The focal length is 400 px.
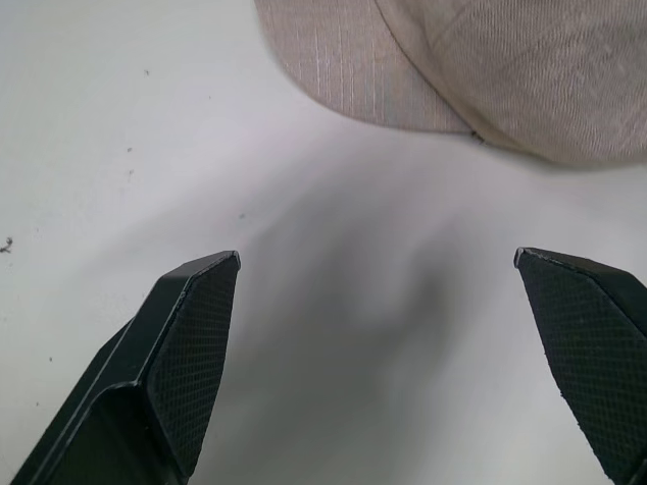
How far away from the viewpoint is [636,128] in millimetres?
140

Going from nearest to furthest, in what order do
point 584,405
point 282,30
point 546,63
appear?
point 584,405 → point 546,63 → point 282,30

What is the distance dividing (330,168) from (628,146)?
11.1 centimetres

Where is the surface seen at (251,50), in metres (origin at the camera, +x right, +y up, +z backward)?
(-0.033, 0.088, -0.183)

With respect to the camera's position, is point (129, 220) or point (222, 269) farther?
point (129, 220)

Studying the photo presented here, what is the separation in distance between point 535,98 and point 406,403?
4.58 inches

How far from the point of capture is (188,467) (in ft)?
0.223

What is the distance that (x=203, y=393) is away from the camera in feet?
0.247

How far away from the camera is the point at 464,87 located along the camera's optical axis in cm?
15.0

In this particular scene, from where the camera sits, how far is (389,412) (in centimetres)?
14.2

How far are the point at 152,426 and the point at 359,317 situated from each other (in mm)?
102

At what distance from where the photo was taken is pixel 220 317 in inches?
3.43

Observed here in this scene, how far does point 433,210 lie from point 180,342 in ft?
0.446

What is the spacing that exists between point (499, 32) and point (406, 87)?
60 mm

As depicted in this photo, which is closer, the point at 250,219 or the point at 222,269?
the point at 222,269

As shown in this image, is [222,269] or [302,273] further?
[302,273]

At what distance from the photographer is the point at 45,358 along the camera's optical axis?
12.7 cm

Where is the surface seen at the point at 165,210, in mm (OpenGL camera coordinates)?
(-60, 12, -151)

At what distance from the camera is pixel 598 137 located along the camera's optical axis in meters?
0.143

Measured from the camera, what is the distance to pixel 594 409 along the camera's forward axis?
7.4 centimetres

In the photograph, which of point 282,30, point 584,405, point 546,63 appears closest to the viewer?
point 584,405

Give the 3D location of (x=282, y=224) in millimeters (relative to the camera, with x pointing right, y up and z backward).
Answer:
(-16, 7, -160)

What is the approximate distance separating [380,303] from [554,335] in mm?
76
